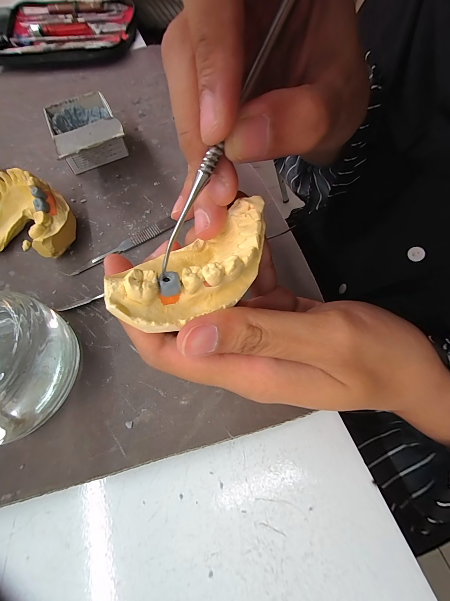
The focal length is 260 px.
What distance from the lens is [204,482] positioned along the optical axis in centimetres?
13.1

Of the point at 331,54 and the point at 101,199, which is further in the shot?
the point at 101,199

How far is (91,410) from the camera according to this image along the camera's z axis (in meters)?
0.141

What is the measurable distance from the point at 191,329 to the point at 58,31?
514 mm

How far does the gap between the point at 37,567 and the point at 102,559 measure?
0.029 meters

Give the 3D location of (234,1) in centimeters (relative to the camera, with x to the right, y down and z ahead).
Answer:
(0.2, -7.5, 5.9)

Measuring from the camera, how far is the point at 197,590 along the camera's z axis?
0.115 m

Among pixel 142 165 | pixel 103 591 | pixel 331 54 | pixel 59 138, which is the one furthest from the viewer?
pixel 142 165

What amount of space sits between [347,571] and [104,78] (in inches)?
18.96

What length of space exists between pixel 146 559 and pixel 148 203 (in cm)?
21.8

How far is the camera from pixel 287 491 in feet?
0.429

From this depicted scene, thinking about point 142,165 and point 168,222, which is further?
point 142,165

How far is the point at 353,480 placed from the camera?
0.133 meters

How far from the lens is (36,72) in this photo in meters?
0.300

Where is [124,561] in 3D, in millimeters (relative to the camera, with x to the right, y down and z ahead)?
(-46, 115, 118)

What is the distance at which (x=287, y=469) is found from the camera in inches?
5.25

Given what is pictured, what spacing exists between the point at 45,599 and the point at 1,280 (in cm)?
17.9

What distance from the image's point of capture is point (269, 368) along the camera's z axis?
98mm

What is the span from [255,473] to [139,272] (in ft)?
0.377

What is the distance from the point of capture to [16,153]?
0.773ft

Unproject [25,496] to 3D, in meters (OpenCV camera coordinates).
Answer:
(-0.095, 0.091, 0.120)

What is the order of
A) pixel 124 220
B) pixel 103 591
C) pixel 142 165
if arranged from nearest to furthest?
pixel 103 591 < pixel 124 220 < pixel 142 165

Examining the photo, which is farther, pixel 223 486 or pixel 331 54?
pixel 223 486
